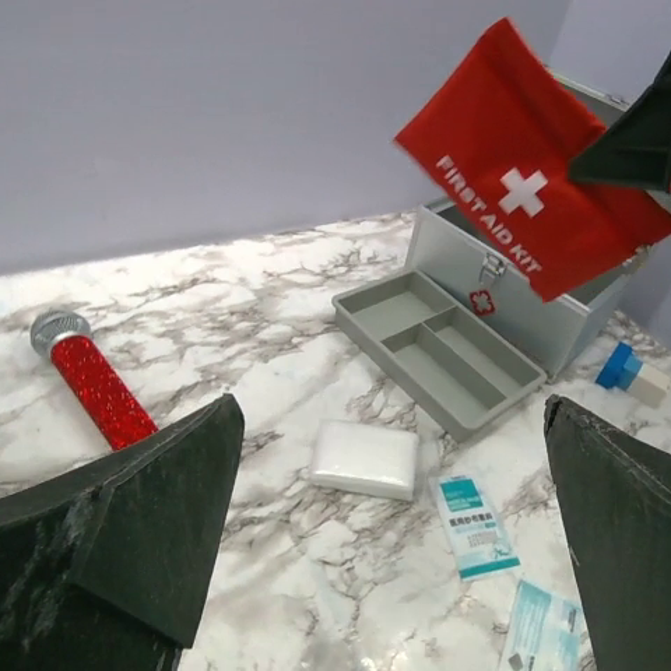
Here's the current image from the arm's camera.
How far sideways must you move the gripper to be aligned with the red pouch at column 496, row 139? Tell me briefly. Probably 2.6 inches to the right.
If the gripper were to line up with the pale blue packet at column 478, row 537, would it shift left or right? Tell me briefly. Looks like right.
How far forward is the pale blue packet at column 478, row 537, measured from the fingertips along where the gripper points? Tell me briefly. Roughly 4.0 inches.
